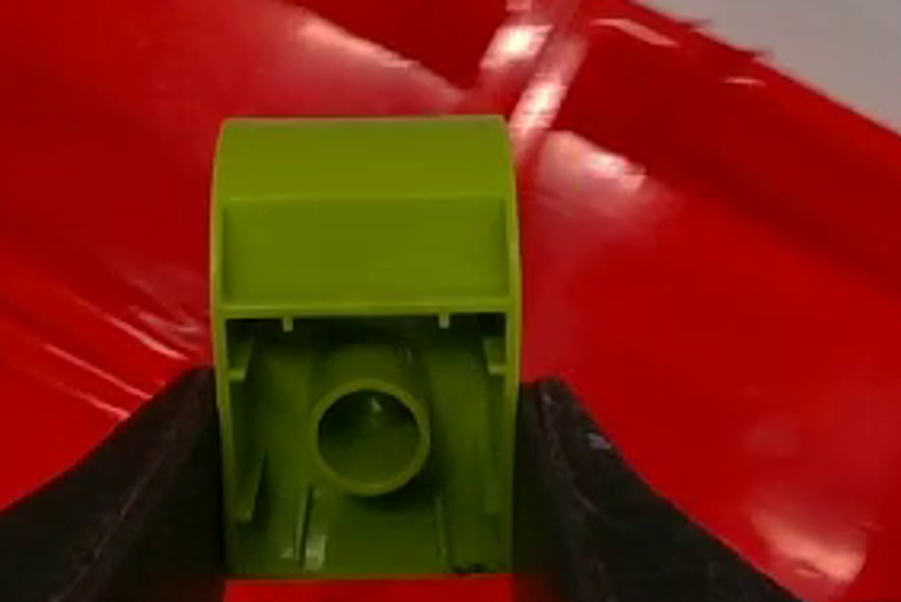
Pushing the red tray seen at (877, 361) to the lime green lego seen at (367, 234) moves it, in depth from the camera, closer
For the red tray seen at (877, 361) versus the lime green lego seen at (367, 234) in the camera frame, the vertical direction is down.
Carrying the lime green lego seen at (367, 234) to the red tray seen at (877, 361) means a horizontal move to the right in the frame.
